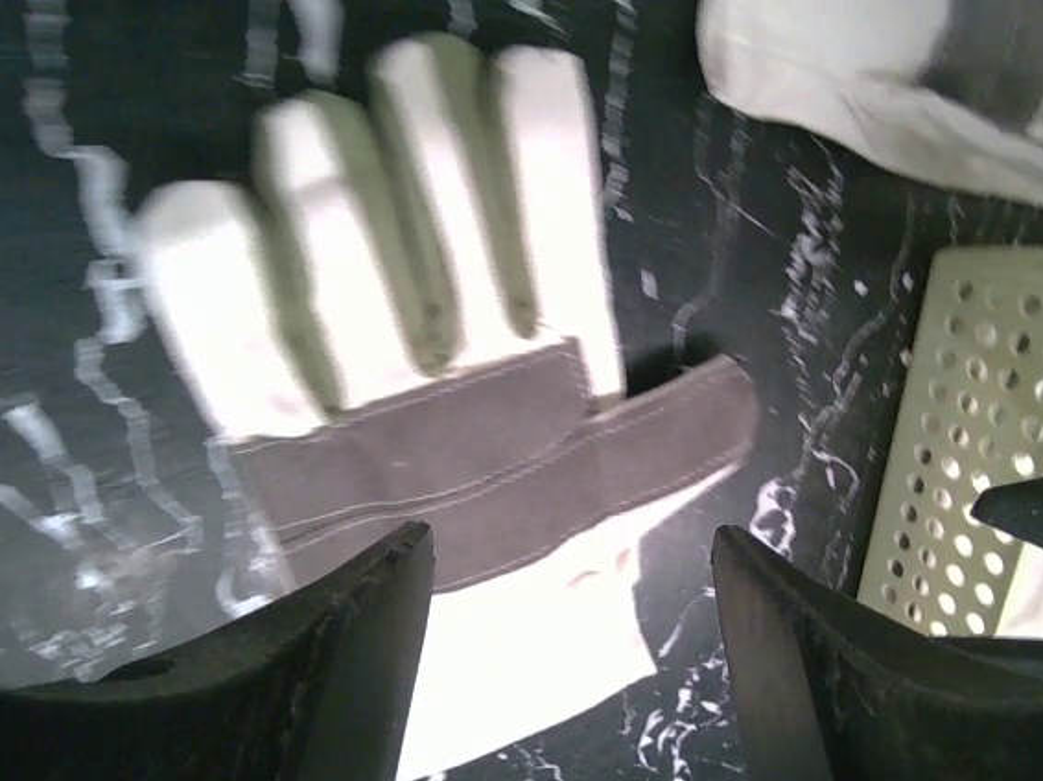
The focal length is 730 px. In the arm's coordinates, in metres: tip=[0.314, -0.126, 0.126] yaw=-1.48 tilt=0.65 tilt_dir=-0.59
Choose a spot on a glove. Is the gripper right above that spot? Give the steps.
Glove: at (387, 330)
Spot straight below the gripper: (440, 400)
Error right in the picture ≈ -0.015 m
Error up in the picture ≈ 0.024 m
Picture right, in the arm's axes = (cos(yaw), sin(yaw)) = (cos(-1.48), sin(-1.48)) = (0.091, -0.996)
Picture up, in the arm's axes = (-sin(yaw), cos(yaw)) = (0.996, 0.091)
Move = error right × picture right + error up × picture up = -0.015 × (0.091, -0.996) + 0.024 × (0.996, 0.091) = (0.023, 0.017) m
Goal = tip + move = (0.314, -0.126) + (0.023, 0.017) = (0.337, -0.109) m
Distance to move = √(0.023² + 0.017²) = 0.029 m
Lined up (within 0.02 m)? 0.029 ≥ 0.02, so no
